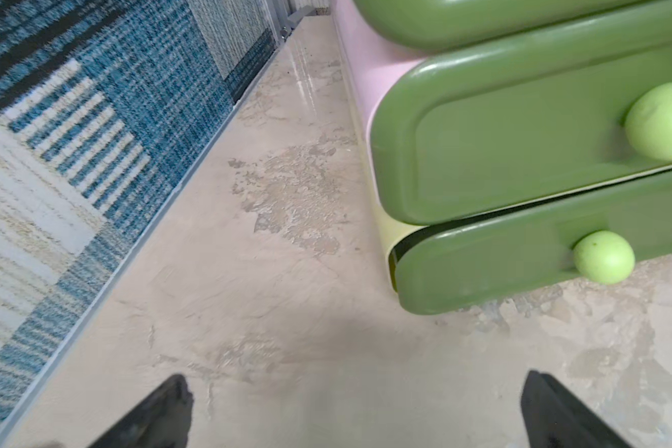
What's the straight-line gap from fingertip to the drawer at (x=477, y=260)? The fingertips are 86 millimeters from the drawer at (x=477, y=260).
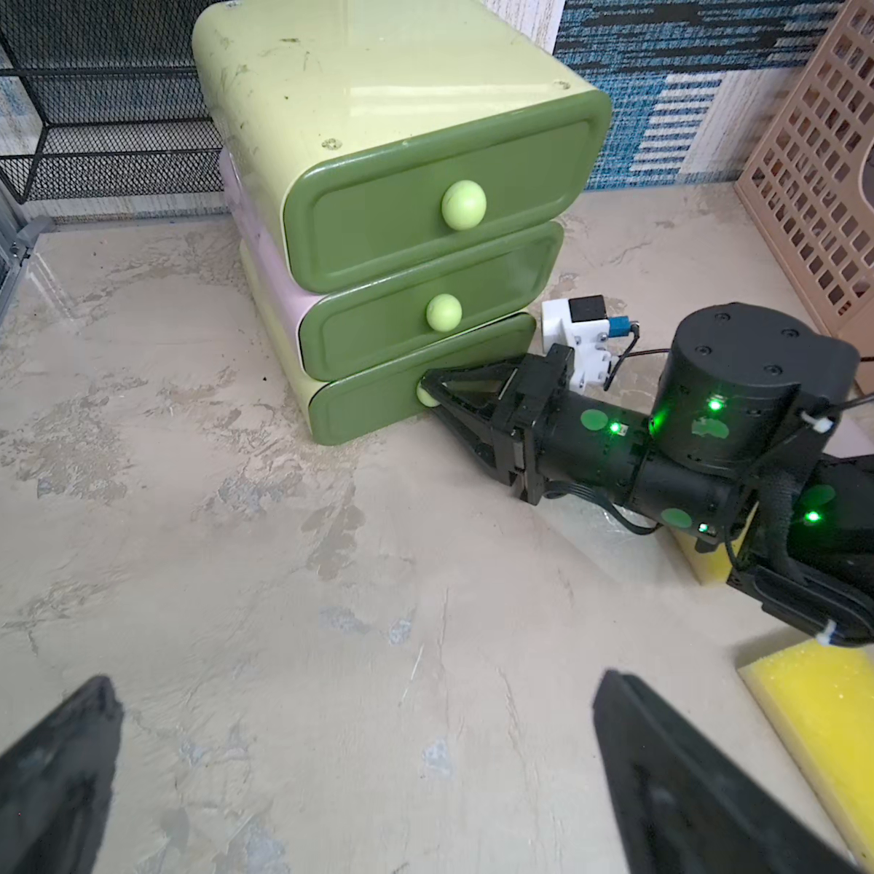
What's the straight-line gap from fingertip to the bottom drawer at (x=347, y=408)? The fingertips are 285 millimeters from the bottom drawer at (x=347, y=408).
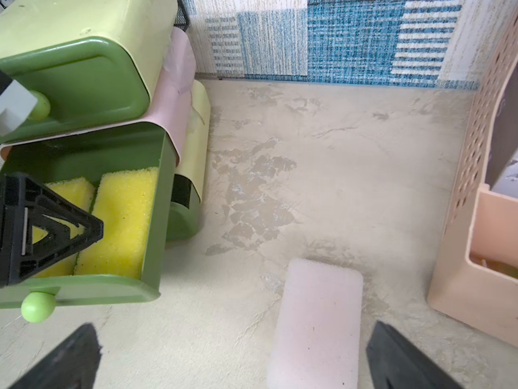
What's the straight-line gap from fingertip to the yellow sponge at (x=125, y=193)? The fingertips are 234 millimeters from the yellow sponge at (x=125, y=193).
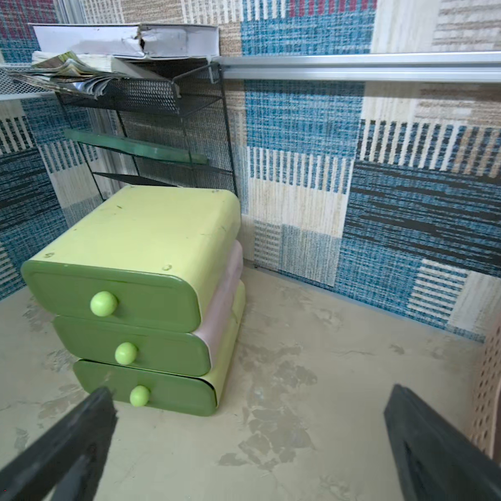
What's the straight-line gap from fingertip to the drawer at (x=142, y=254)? The fingertips are 240 millimeters from the drawer at (x=142, y=254).
